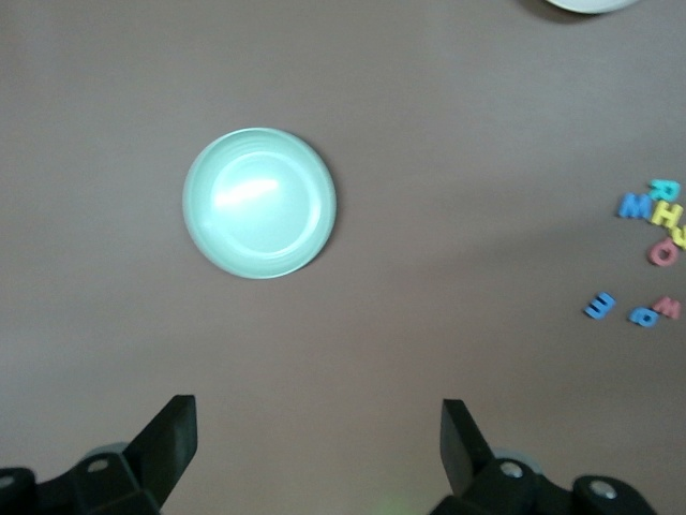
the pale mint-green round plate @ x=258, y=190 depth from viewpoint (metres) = 0.57
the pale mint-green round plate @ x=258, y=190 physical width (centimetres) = 20
